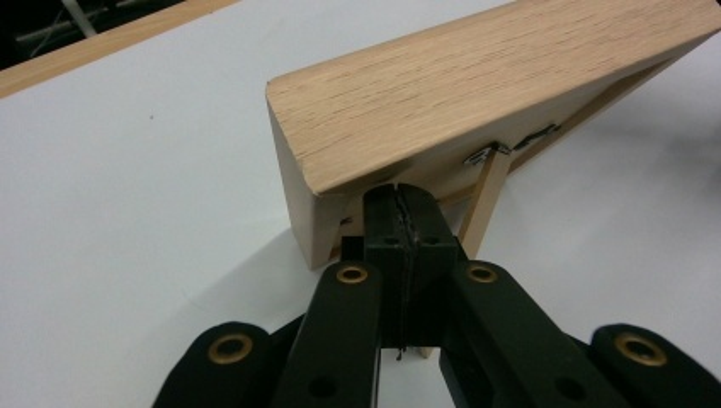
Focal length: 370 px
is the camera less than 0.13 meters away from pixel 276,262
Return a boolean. false
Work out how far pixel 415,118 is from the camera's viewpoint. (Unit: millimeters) 78 millimeters
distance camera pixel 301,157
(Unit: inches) 2.9 inches
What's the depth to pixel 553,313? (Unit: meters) 0.163 meters
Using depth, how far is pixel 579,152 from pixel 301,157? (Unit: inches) 8.1 inches
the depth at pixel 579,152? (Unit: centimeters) 22.1 centimeters
